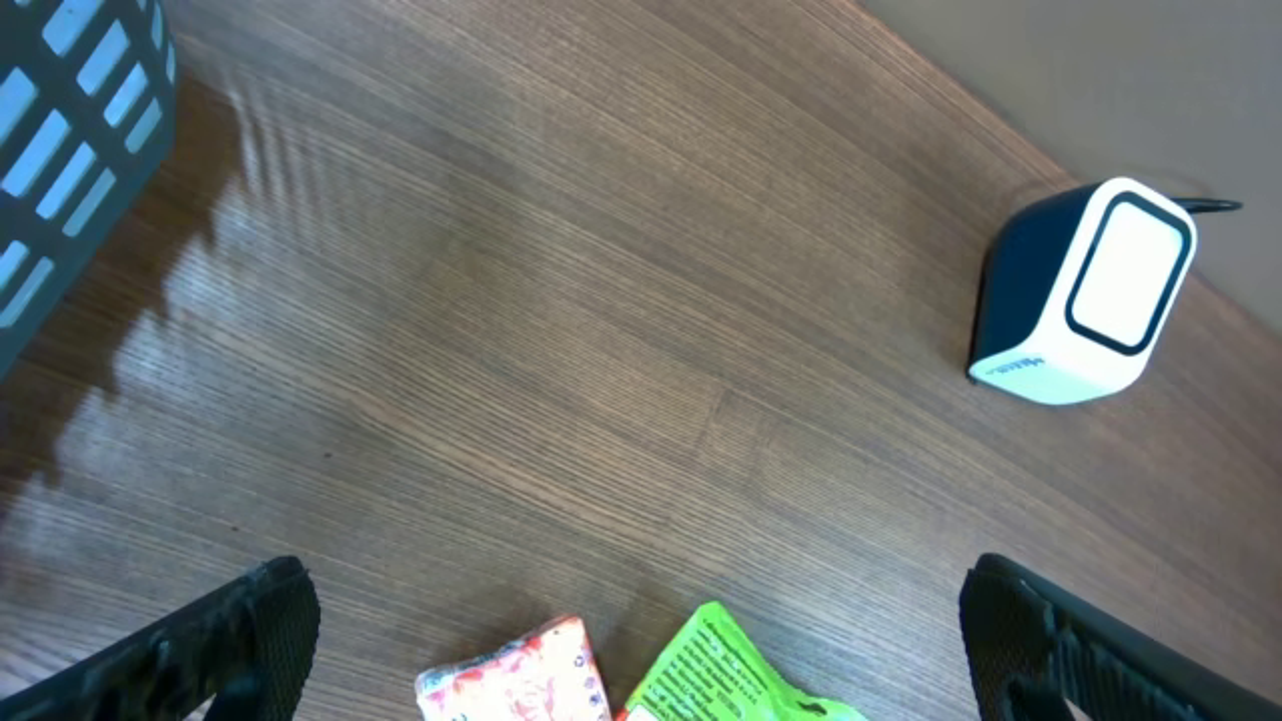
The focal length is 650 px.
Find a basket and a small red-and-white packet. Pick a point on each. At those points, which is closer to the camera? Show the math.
Basket: pixel (73, 139), depth ≈ 22.1 cm
Small red-and-white packet: pixel (517, 679), depth ≈ 26.7 cm
Depths: 22.1 < 26.7
Closer: basket
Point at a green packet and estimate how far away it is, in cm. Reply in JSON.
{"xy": [724, 671], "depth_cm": 31.2}
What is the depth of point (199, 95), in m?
0.289
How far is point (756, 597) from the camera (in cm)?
34.9
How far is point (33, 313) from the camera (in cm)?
24.8
